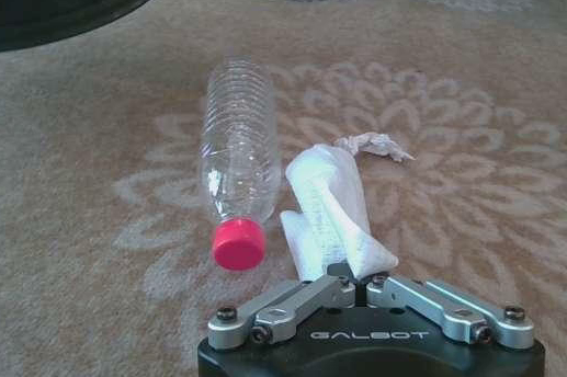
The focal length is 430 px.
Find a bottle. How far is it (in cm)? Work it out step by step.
Pixel: (240, 157)
Endpoints: (201, 163), (280, 163)
Size in the image = 280 - 201 = 79 px
Actual size ≈ 5.9 cm
Distance from the camera = focal length * actual size / size in the image = 430 * 5.9 / 79 = 32.1 cm
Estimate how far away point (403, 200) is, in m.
0.37
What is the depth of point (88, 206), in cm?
32.6
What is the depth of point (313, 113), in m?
0.46
